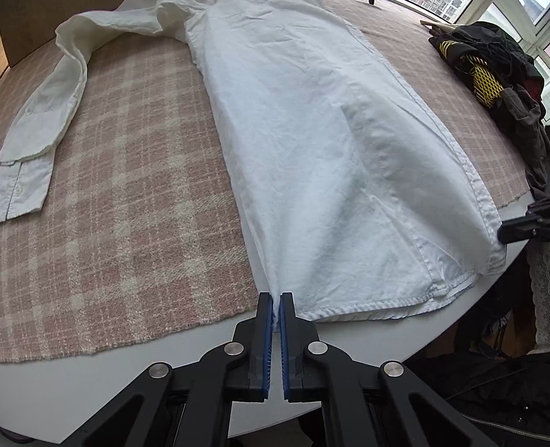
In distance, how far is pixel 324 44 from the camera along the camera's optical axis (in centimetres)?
16.6

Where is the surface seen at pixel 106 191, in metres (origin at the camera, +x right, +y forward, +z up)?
(-0.120, 0.142, 0.024)

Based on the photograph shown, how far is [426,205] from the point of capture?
13.5 cm

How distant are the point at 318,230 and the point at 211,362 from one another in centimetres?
7.8

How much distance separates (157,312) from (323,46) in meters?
0.236

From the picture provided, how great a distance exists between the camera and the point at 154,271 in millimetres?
130

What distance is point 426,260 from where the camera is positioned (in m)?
0.128

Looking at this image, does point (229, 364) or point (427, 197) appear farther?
point (427, 197)

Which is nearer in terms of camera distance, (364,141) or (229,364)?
(229,364)

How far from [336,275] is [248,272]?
0.051 m

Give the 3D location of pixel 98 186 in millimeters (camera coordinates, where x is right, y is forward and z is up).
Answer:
(-130, 142, 29)

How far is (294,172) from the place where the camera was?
0.418ft

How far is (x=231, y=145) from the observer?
0.132m

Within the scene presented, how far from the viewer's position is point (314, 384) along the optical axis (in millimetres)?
58

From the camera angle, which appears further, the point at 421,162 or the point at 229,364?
the point at 421,162

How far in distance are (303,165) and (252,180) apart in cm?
3.0

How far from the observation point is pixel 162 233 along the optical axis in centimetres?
13.8
